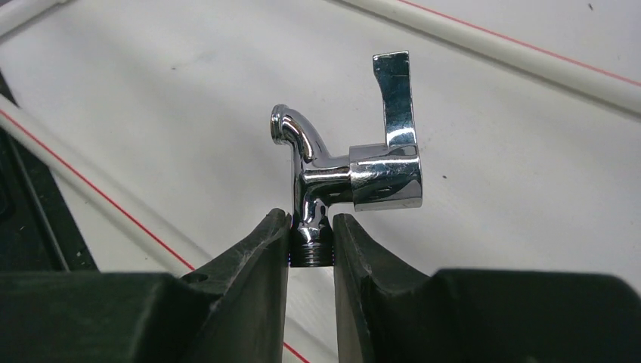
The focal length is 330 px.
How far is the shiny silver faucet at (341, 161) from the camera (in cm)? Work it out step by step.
Actual size ≈ 5.2 cm
Edge pixels: (292, 169), (418, 150)
Size in the image = √((418 - 292)² + (169 - 150)²) = 127 px
Depth = focal length · actual size / size in the image = 330 · 5.2 / 127 = 13.5 cm
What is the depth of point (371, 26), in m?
0.414
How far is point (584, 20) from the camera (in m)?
0.404
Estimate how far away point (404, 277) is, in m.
0.076
